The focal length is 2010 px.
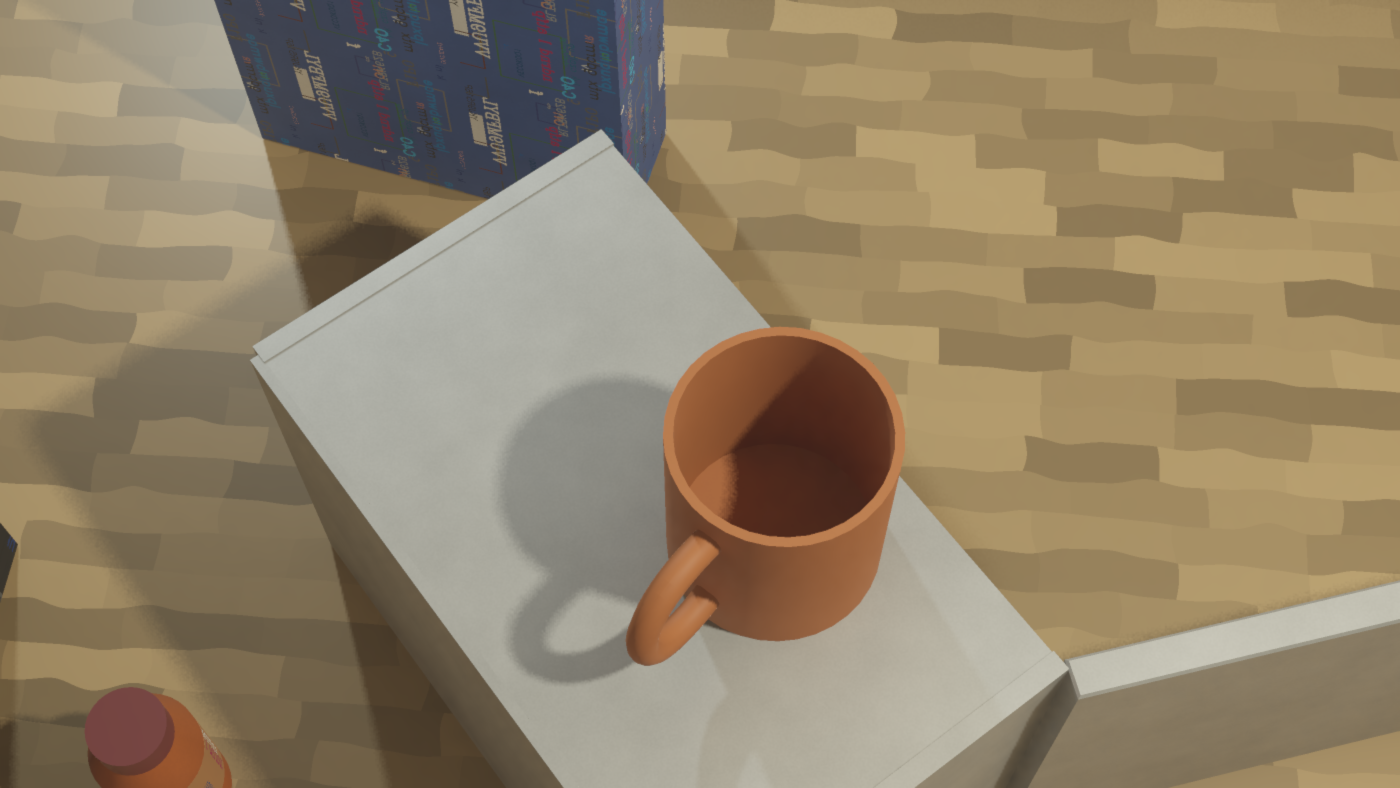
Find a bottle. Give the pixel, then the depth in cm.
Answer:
[150,744], 73.9 cm

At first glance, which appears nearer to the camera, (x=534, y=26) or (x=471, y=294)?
(x=471, y=294)

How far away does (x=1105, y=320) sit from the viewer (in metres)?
0.915

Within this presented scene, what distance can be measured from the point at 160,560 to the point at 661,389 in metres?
0.279

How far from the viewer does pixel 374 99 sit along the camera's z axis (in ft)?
2.928

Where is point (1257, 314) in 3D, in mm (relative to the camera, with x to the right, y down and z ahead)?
(254, -36, 917)

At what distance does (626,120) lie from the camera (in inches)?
33.78

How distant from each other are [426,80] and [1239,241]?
37.9cm

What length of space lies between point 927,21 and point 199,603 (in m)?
0.443

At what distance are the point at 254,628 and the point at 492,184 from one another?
0.755 feet

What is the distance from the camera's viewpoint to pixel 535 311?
71.7 cm

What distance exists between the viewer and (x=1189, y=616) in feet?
2.800

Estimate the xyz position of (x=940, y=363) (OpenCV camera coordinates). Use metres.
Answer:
(0.108, -0.014, 0.906)

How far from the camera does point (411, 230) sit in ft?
3.068

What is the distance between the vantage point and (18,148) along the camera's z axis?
3.130 feet

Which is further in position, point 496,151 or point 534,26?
point 496,151

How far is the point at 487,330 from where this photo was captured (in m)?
0.714

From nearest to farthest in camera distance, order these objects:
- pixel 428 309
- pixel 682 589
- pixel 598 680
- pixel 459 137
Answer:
1. pixel 682 589
2. pixel 598 680
3. pixel 428 309
4. pixel 459 137
